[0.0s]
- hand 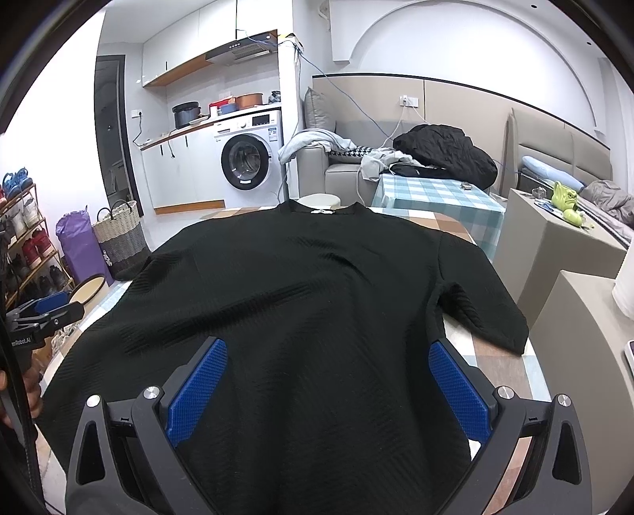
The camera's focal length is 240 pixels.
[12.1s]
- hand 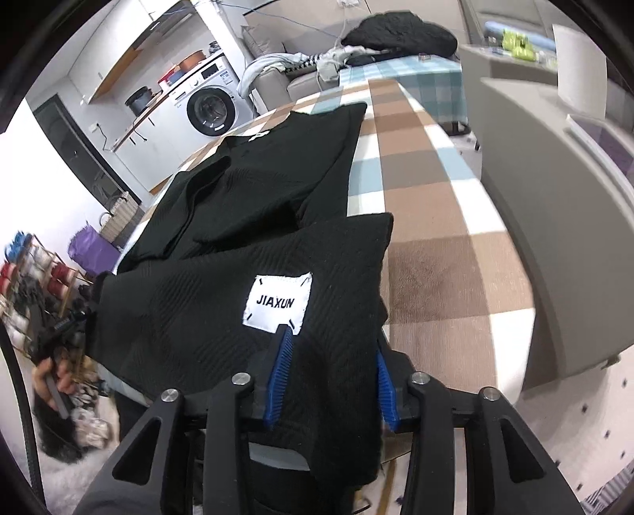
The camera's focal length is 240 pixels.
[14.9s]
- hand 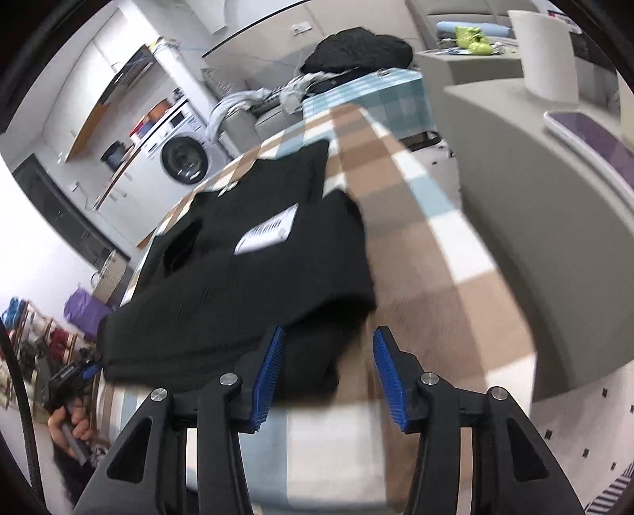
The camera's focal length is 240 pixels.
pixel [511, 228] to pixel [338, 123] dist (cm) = 38
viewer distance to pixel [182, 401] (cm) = 7
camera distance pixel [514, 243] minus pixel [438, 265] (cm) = 7
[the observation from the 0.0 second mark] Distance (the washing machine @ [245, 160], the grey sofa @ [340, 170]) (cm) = 99
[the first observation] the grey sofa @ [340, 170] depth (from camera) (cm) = 165
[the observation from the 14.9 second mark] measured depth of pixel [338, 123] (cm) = 43
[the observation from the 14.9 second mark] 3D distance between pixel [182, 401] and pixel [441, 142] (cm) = 136
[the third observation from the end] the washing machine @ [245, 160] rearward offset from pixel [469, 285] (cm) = 172
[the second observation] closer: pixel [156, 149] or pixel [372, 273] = pixel [372, 273]
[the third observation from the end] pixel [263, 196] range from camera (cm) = 210
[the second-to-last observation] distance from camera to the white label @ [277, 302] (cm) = 16
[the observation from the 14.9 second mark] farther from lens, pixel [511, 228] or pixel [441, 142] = pixel [441, 142]
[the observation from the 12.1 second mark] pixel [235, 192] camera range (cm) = 29
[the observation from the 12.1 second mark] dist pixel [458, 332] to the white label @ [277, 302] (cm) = 12
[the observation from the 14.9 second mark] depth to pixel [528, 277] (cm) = 22
